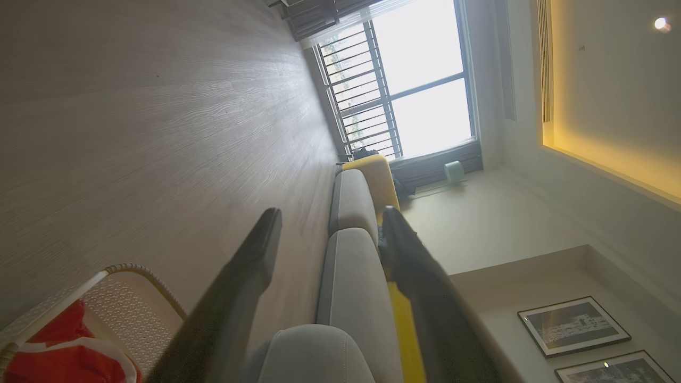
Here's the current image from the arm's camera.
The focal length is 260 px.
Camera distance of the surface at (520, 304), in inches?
about 84.4 inches
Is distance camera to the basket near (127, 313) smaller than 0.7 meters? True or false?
true
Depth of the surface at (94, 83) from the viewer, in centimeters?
about 54.8 centimeters
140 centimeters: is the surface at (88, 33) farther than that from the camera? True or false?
false
